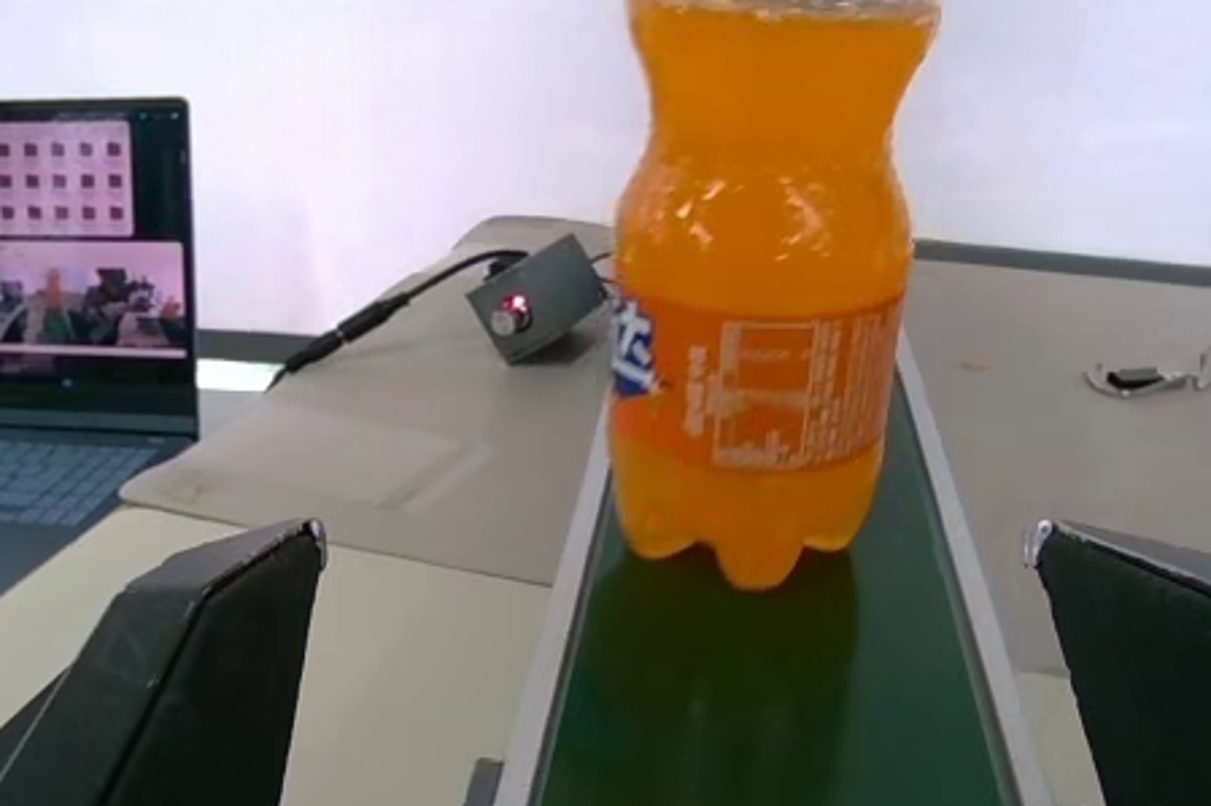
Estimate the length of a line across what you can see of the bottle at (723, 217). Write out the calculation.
Physical span: about 6.0 cm
Edges: (619, 211), (910, 229)
Span in pixels = sqrt((910 - 619)^2 + (229 - 211)^2) = 292 px
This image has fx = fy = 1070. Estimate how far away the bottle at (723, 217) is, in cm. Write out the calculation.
Depth = focal length * physical span / span in pixels = 1070 * 6.0 / 292 = 22.0 cm
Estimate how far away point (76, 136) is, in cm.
69.4
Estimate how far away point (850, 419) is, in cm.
22.2
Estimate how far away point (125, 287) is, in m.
0.701
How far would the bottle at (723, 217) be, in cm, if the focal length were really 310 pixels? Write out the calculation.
Depth = focal length * physical span / span in pixels = 310 * 6.0 / 292 = 6.4 cm
